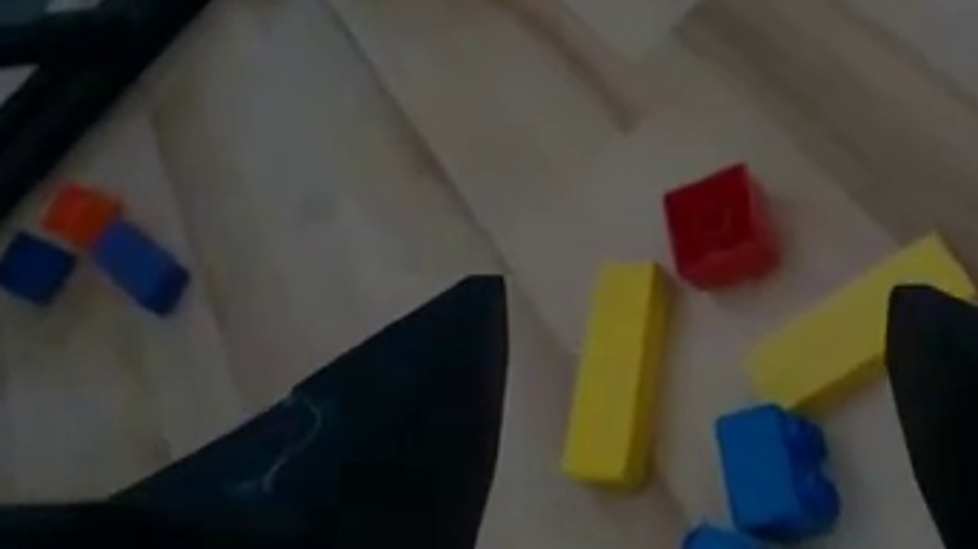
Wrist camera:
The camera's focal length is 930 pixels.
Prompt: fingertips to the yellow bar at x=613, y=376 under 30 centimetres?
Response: yes

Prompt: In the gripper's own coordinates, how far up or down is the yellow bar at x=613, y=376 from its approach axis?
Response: 12.5 centimetres down

